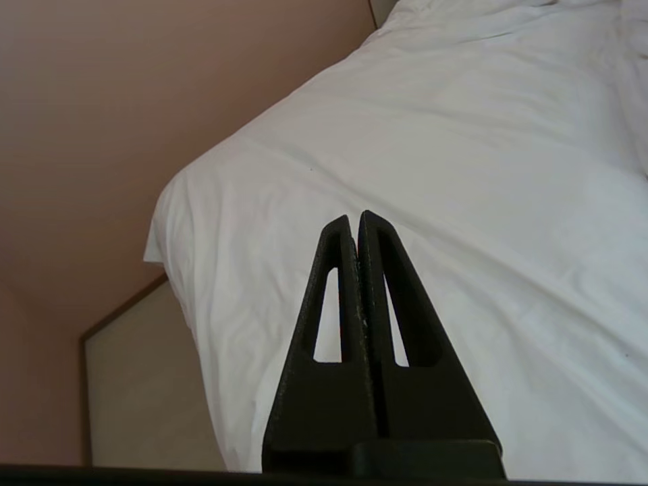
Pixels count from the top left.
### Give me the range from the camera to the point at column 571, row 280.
Approximately 0.484 metres

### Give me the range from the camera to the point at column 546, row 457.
Approximately 0.361 metres

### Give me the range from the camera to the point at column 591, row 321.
Approximately 0.445 metres

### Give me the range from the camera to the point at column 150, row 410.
Approximately 1.366 metres

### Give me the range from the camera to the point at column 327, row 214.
Approximately 0.866 metres

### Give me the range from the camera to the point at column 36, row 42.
Approximately 1.672 metres

